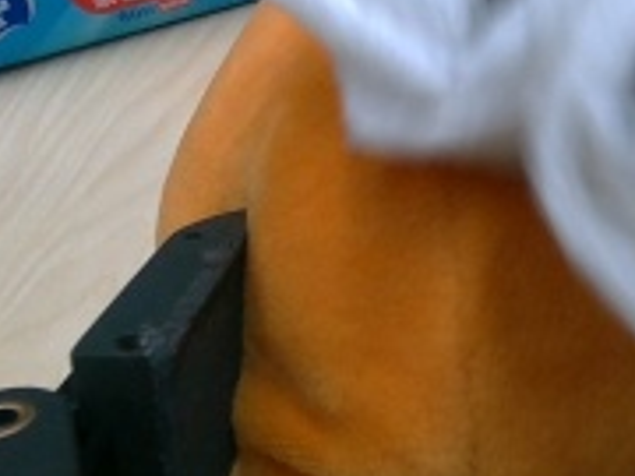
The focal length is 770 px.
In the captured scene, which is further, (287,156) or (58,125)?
(58,125)

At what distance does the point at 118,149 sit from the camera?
0.275m

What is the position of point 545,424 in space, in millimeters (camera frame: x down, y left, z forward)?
(18, -22, 74)

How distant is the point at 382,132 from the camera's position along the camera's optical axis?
0.073 meters

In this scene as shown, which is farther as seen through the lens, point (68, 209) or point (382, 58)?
point (68, 209)

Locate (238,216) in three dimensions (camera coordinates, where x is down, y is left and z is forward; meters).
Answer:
(-0.003, 0.009, 0.096)

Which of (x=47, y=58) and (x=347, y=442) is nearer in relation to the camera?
(x=347, y=442)

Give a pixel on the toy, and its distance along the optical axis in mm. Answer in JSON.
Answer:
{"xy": [456, 371], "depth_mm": 75}

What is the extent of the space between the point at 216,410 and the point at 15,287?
17.9 cm

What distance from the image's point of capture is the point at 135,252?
0.244 meters

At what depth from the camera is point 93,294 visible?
0.777 feet

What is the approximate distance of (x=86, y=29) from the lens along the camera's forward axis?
30.3cm

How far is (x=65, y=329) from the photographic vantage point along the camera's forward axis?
9.10 inches

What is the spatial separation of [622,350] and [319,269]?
32mm

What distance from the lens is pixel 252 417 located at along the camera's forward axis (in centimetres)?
8.8

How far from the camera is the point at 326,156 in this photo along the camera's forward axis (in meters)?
0.083

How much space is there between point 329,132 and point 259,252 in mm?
16
